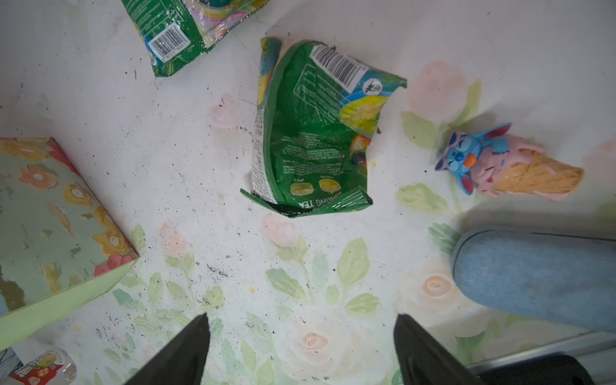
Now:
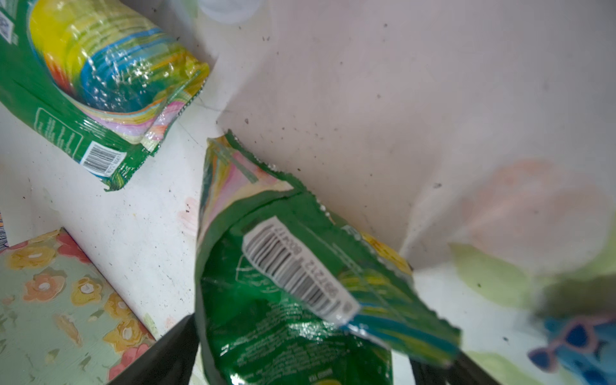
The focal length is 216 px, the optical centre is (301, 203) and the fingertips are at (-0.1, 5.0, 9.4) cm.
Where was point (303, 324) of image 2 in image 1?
[316, 151]
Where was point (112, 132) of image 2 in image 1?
[192, 18]
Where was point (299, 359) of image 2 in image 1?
[314, 168]
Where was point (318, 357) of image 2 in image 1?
[324, 170]
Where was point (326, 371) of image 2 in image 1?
[329, 176]
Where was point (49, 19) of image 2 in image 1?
out of view
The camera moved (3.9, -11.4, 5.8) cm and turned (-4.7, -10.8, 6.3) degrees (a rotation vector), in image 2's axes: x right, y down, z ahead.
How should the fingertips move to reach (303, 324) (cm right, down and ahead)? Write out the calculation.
Same point in image 1: (316, 151)
Lens distortion: small
Corrected for the turn = (316, 151) rotated by (4.7, 10.8, -6.3) degrees = (352, 126)
Parallax in y = 126 - 324 = -198 px
Pixels from centre = 126 - 203 = -77 px
Depth = (focal length * move down - pixels from centre * move ahead) / parallax = (216 * (-11.4) - (-77) * 5.8) / (-198) = (-2462.4 - (-446.6)) / (-198) = -2015.8 / (-198) = 10.2 cm
Right of the camera ~ 0.1 cm
Down from the camera ~ 5.3 cm
From the fingertips = (right, down, depth) - fingertips = (0.1, 5.3, 10.2) - (-0.1, 5.0, 9.4) = (0.2, 0.3, 0.8) cm
Between the fingers? maybe
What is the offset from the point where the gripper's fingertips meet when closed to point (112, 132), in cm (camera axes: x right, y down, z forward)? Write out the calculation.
Same point in image 1: (192, 18)
Lens distortion: small, but non-square pixels can throw off triangulation
Depth by eye ~ 13.0 cm
Right of the camera ~ -11.4 cm
Down from the camera ~ -4.1 cm
From the fingertips = (right, down, depth) - fingertips = (-11.4, -4.1, 13.0) - (-0.1, 5.0, 9.4) = (-11.3, -9.1, 3.6) cm
Between the fingers? no
